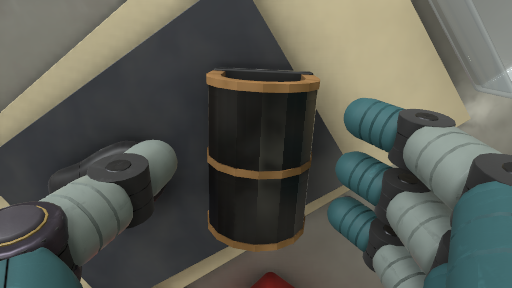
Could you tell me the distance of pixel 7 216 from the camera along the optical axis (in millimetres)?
116

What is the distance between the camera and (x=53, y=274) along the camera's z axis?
3.97 inches

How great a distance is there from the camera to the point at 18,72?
0.939ft

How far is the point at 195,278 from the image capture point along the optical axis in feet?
1.13

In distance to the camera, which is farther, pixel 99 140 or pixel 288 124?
pixel 99 140

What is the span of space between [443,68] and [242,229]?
0.22m

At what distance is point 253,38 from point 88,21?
0.15m

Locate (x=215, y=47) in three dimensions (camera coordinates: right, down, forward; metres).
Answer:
(-0.033, -0.078, 0.244)

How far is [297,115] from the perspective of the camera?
18.8 cm

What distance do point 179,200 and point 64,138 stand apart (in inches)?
4.61

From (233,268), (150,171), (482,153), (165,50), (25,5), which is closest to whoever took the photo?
(482,153)

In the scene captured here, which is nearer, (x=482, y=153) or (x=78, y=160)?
(x=482, y=153)

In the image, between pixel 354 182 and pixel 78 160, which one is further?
pixel 78 160

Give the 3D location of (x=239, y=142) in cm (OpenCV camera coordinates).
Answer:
(-1.0, -0.1, 18.9)

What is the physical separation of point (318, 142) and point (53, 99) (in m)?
0.25

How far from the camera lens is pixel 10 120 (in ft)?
0.95

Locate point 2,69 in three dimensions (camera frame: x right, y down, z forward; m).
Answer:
(-0.241, -0.071, 0.286)

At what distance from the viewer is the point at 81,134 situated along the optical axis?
27.0 centimetres

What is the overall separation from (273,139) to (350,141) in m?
0.13

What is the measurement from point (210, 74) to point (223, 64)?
0.04m

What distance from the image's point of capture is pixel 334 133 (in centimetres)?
28.5

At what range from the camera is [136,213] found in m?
0.16

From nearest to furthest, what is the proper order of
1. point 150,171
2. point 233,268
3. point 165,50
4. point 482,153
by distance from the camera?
1. point 482,153
2. point 150,171
3. point 165,50
4. point 233,268
